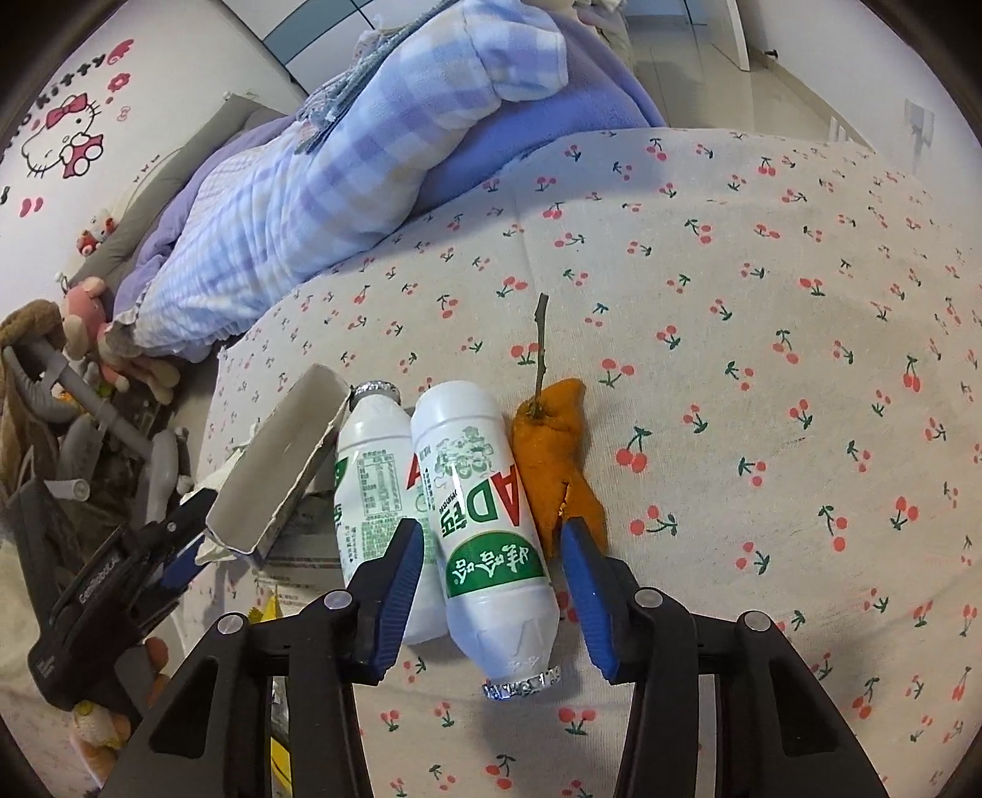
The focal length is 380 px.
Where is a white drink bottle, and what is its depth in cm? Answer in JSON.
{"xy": [502, 611], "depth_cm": 10.4}
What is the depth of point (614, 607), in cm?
7.4
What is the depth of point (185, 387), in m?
1.260
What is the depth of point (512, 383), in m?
0.173
